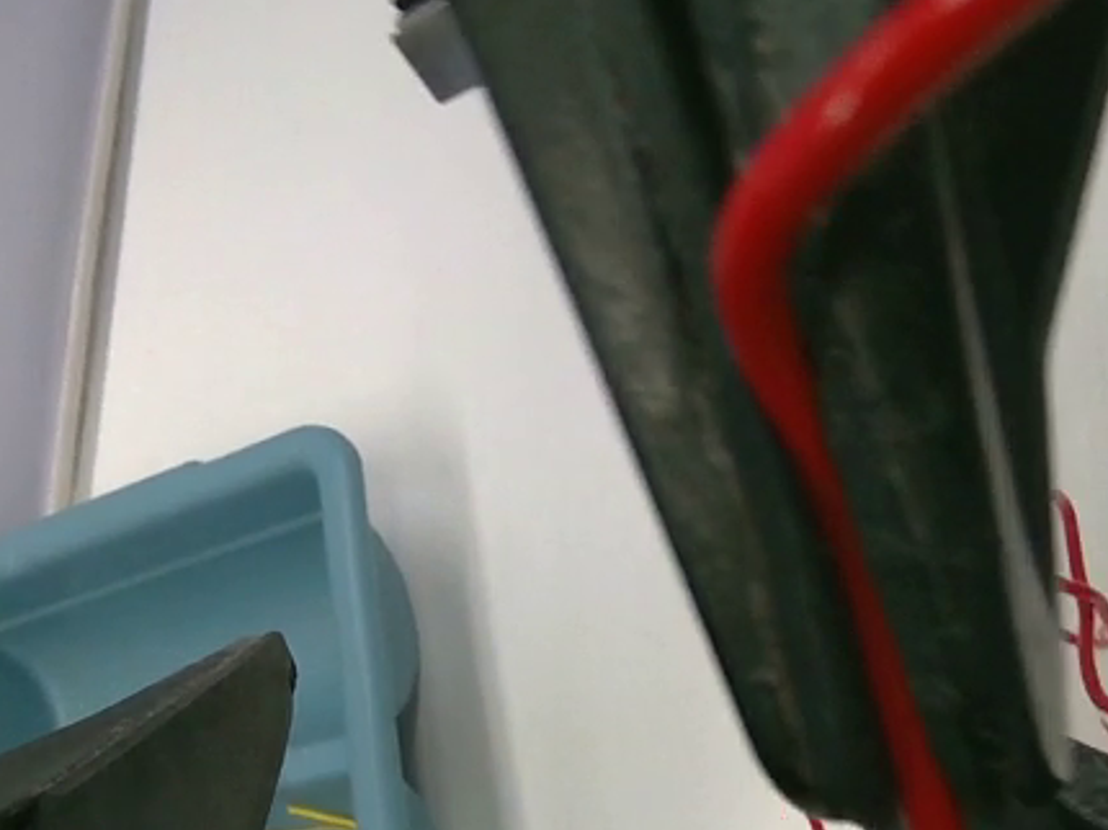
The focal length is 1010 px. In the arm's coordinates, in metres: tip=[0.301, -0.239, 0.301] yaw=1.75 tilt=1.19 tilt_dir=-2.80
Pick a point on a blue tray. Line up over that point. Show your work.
Blue tray: pixel (369, 609)
Spot straight below the gripper: (870, 760)
Offset right in the picture ≈ -0.177 m
Offset up in the picture ≈ 0.060 m
Picture right, in the arm's axes = (cos(yaw), sin(yaw)) = (cos(1.75), sin(1.75)) = (-0.178, 0.984)
Picture up, in the arm's axes = (-sin(yaw), cos(yaw)) = (-0.984, -0.178)
Move = offset right · picture right + offset up · picture up = -0.177 · (-0.178, 0.984) + 0.060 · (-0.984, -0.178) = (-0.028, -0.185) m
Target = tip + move = (0.301, -0.239) + (-0.028, -0.185) = (0.273, -0.424) m
Distance to move = √((-0.028)² + (-0.185)²) = 0.187 m
Lined up to begin with (within 0.02 m)? 0.187 ≥ 0.02, so no
